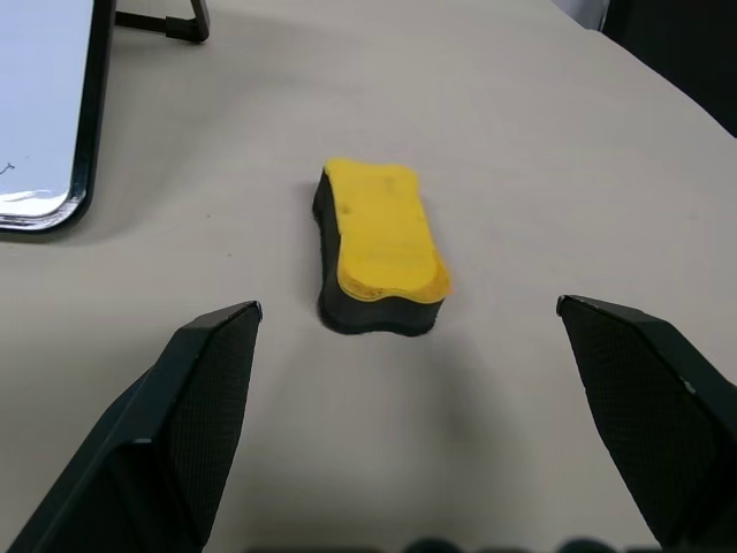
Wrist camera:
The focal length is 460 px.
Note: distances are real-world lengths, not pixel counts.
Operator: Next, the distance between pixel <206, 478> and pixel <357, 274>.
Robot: 7cm
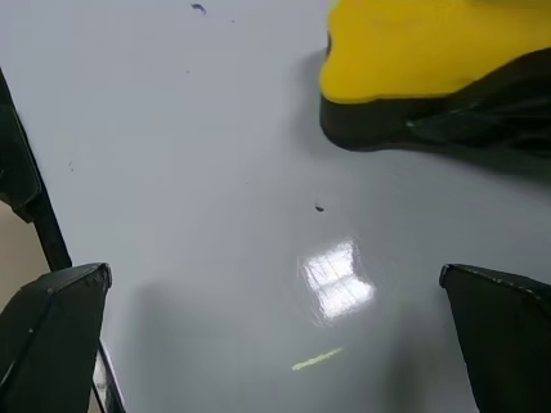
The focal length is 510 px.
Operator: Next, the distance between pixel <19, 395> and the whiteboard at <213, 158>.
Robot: 8cm
